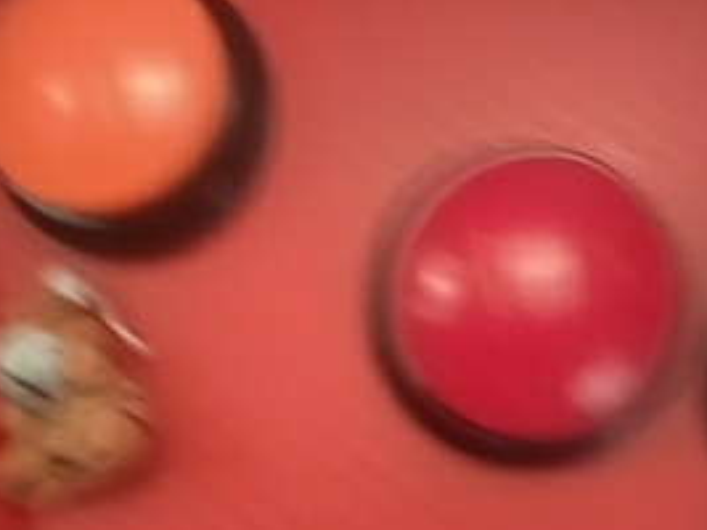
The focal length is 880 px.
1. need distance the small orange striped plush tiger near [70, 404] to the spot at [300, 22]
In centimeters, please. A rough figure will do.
around 13 cm
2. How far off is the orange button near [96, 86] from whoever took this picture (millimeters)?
around 237 mm
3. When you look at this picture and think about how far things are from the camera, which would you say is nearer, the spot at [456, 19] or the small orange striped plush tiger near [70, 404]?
the small orange striped plush tiger near [70, 404]
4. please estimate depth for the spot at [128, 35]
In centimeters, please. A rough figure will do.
around 24 cm
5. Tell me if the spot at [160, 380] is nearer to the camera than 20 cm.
no
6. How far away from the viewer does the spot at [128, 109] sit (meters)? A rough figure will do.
around 0.24 m
